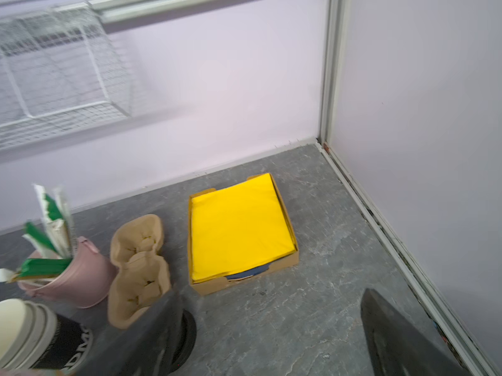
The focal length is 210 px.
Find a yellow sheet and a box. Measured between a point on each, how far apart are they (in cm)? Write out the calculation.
Yellow sheet: pixel (240, 234), depth ≈ 44.4 cm
Box: pixel (217, 284), depth ≈ 39.5 cm
Gap across the image ≈ 8.4 cm
Depth gap = 44.4 - 39.5 = 4.9 cm
Straight-line distance = sqrt(gap across the image^2 + depth gap^2) = sqrt(8.4^2 + 4.9^2) = 9.7 cm
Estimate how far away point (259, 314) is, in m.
0.385
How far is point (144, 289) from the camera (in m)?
0.421
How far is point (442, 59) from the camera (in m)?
0.288
